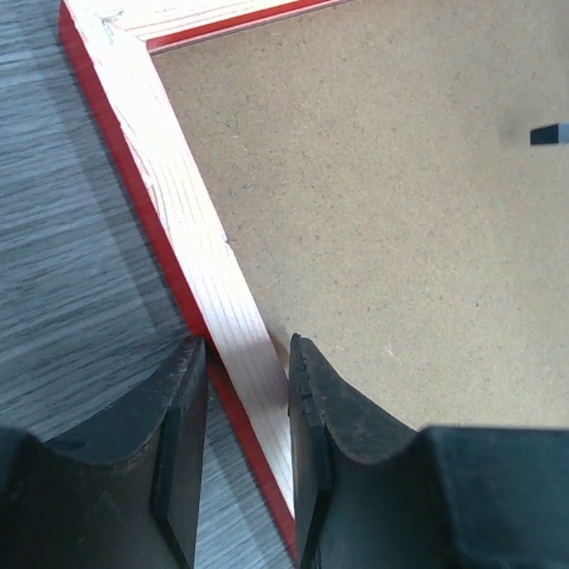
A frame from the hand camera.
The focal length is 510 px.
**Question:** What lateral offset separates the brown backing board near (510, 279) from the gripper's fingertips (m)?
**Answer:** Right by 0.100 meters.

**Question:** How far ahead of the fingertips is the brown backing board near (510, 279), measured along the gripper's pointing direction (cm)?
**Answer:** ~4.5 centimeters.

